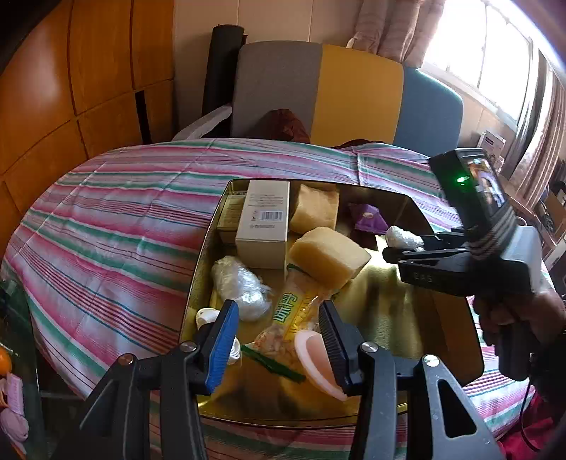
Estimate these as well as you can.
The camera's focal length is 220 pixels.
Input: Give me the depth of the spot at pixel (193, 286). In centimetres, please.
Output: Around 17.0 cm.
Input: Tell me: the spot at pixel (445, 333) or the spot at pixel (340, 124), which is nearer the camera?
Output: The spot at pixel (445, 333).
Input: Is the spot at pixel (143, 335) less than 7 cm out from the lens?
Output: No.
Input: What's the depth of the spot at pixel (289, 266) in this frame in centimetres?
Output: Around 23.2 cm.
Input: Compute the depth of the spot at pixel (285, 232) in camera coordinates. In centimetres, please.
Output: Around 21.0 cm.
Input: Estimate the distance from the camera to the spot at pixel (242, 133). In centimetres, please.
Output: Around 91.0 cm.
